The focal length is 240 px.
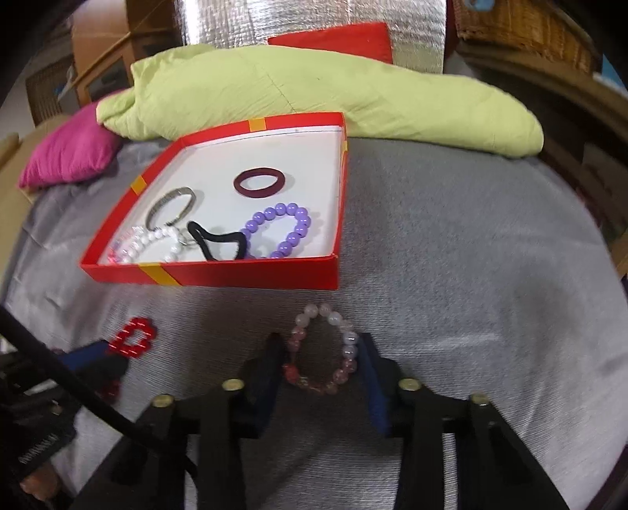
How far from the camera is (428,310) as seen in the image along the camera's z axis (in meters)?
0.136

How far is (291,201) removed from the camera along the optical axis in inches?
7.79

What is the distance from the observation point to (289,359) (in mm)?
123

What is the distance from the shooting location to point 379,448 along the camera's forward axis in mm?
93

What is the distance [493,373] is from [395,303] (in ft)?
0.255

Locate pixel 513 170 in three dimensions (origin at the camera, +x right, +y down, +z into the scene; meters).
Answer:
(0.297, -0.162, 0.250)

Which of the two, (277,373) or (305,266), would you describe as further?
(305,266)

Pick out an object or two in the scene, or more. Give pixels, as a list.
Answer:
- pink bead bracelet (345, 341)

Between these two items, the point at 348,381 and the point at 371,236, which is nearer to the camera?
the point at 348,381

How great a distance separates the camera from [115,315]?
149mm

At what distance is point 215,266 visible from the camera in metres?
0.135

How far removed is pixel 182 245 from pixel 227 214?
4.8cm

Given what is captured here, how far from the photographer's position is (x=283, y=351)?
0.113 m

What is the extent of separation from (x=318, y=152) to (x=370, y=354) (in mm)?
235

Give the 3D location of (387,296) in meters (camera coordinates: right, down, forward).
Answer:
(0.043, 0.013, 0.144)

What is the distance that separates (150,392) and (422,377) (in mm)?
164

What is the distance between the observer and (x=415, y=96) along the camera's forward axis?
237 millimetres

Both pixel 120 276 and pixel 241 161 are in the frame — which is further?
pixel 241 161
